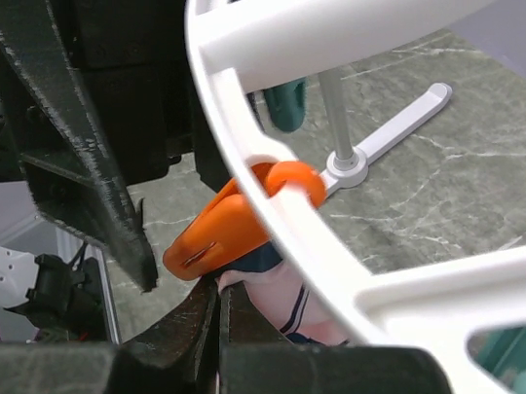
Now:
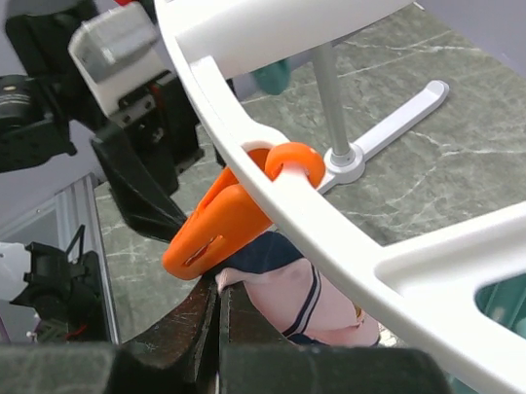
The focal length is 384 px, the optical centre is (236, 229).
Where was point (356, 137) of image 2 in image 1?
[358, 141]
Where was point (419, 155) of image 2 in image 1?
[422, 158]
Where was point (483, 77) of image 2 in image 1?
[485, 79]
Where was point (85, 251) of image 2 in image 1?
[85, 257]
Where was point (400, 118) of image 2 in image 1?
[403, 121]
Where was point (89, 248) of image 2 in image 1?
[89, 255]
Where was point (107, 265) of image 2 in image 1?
[108, 272]
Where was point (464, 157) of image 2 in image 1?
[468, 160]
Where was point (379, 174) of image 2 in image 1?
[382, 178]
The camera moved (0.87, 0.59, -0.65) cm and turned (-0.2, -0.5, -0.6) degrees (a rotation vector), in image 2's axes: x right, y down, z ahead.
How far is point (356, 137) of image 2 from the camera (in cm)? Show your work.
Same point in image 1: (358, 141)
Lens distortion: small
With the camera's turn undone = (358, 141) rotated by (0.2, 0.5, 0.6) degrees = (363, 141)
Disparity in x = 363 - 356 = 7 px, too small to triangulate
Depth by eye ≈ 60.2 cm
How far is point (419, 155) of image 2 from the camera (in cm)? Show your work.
Same point in image 1: (422, 158)
Lens distortion: small
With the camera's turn undone = (422, 158) rotated by (0.2, 0.5, 0.6) degrees = (427, 158)
Disparity in x = 427 - 419 = 8 px, too small to triangulate
Depth by eye ≈ 54.7 cm
